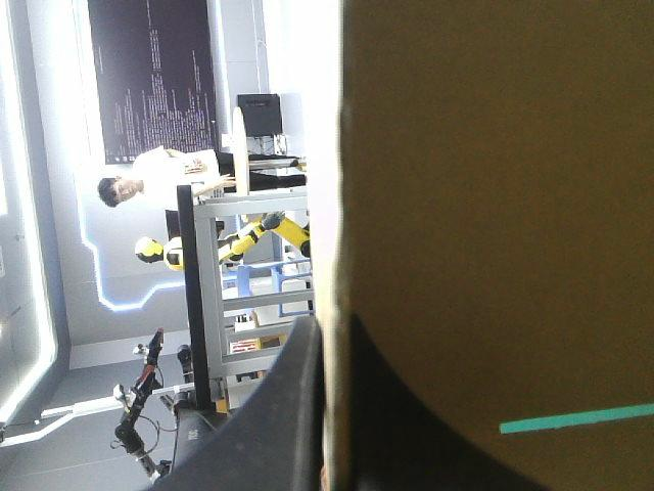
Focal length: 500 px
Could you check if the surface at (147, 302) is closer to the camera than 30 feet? yes
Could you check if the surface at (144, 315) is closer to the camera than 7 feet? no
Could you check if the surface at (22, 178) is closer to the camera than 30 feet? yes
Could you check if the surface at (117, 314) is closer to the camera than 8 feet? no
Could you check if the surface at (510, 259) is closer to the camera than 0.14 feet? no
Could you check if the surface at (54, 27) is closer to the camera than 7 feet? no
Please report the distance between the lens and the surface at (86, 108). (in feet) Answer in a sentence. The camera is 14.8 feet from the surface at (86, 108).
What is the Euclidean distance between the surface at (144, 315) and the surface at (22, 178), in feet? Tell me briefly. Roughly 5.5 feet in a straight line.
